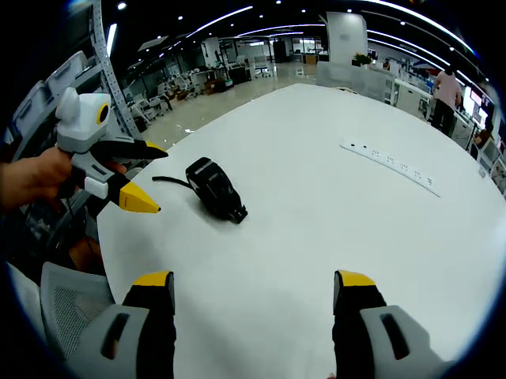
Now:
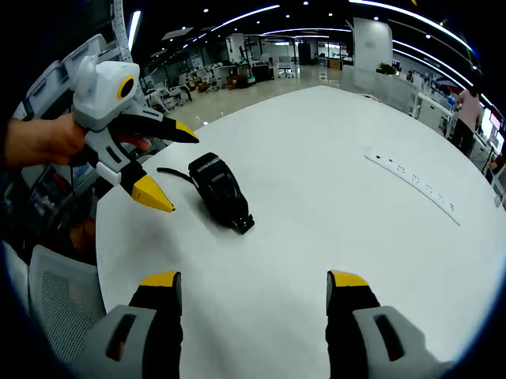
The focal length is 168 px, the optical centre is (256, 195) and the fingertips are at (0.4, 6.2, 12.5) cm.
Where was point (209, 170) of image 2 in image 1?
[205, 171]
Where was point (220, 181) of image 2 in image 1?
[216, 179]
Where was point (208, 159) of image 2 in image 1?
[202, 162]
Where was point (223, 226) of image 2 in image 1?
[221, 219]
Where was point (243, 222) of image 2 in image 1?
[237, 213]
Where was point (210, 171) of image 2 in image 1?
[206, 172]
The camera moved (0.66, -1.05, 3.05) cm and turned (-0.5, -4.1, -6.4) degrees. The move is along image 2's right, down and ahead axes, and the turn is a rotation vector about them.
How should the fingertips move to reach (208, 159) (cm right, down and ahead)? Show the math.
Match in image 1: (202, 162)
Lens distortion: small
With the camera's turn undone = (202, 162) rotated by (0.5, 4.1, 6.4) degrees = (219, 156)
Disparity in x = 219 - 208 = 11 px
Pixels from centre = 219 - 256 = -37 px
Depth = (focal length * move right - pixels from centre * move ahead) / disparity = (168 * 0.66 - (-37) * 3.05) / 11 = (110.88 - (-112.85)) / 11 = 223.73 / 11 = 20.3 cm
Right of the camera ≈ -6.1 cm
Down from the camera ≈ -4.6 cm
Offset = (right, down, depth) - fingertips = (-6.1, -4.6, 20.3) - (0.4, 6.2, 12.5) = (-6.5, -10.8, 7.8) cm
Is that point where the fingertips would close? no
